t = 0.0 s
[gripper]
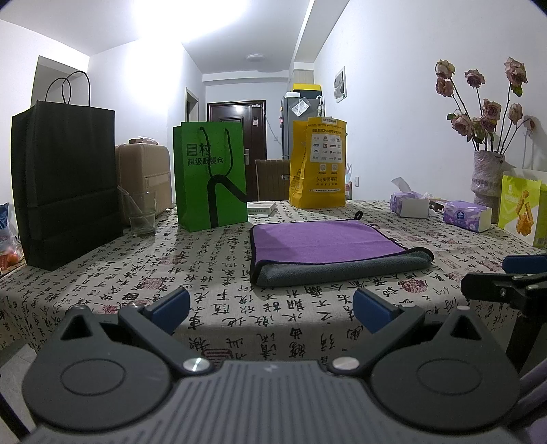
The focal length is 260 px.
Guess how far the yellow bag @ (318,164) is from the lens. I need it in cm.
approx. 80.4 cm

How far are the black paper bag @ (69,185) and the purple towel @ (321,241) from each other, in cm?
approx. 53.3 cm

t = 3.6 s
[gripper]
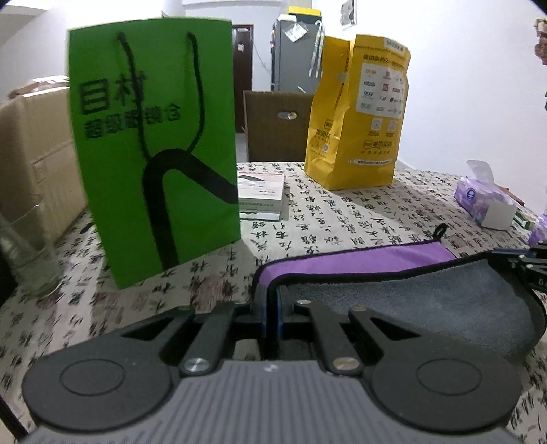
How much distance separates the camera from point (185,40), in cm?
approx. 18.2 cm

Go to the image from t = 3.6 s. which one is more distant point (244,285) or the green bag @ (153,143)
point (244,285)

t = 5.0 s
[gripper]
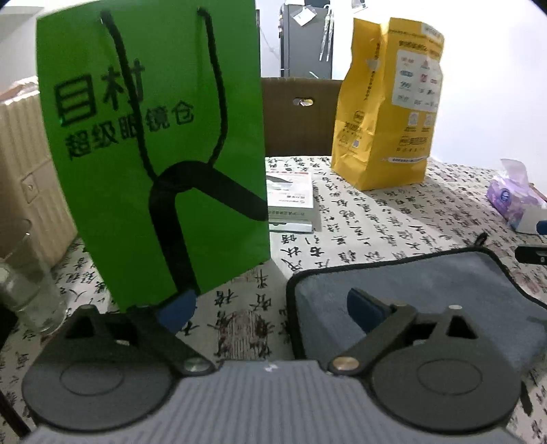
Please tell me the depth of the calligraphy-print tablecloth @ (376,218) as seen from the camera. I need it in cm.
approx. 35.4 cm

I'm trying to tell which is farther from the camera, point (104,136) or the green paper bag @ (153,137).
the green paper bag @ (153,137)

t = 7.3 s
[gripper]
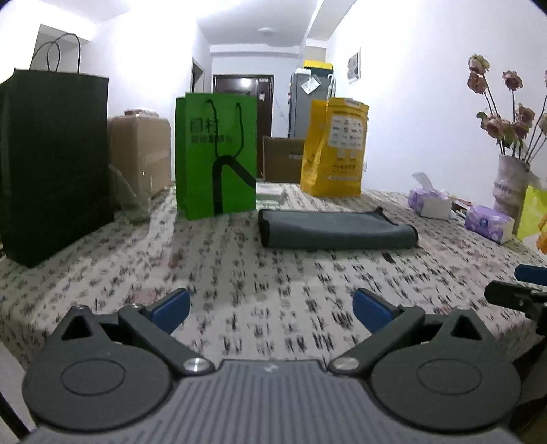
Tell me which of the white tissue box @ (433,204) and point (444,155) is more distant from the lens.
point (444,155)

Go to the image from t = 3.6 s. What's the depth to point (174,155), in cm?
approx. 23.0 cm

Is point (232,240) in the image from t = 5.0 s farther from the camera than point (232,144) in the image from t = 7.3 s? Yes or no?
no

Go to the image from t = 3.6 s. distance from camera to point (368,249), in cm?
approx. 31.6 cm

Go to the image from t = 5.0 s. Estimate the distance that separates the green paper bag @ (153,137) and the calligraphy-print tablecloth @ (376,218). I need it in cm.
approx. 31.3 cm

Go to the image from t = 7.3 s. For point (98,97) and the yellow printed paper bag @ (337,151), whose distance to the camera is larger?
the yellow printed paper bag @ (337,151)

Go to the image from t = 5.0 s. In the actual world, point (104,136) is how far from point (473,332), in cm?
approx. 21.3 cm

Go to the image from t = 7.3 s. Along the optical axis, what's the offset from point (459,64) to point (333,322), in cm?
approx. -52.0 cm

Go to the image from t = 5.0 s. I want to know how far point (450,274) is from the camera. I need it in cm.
approx. 23.5 cm

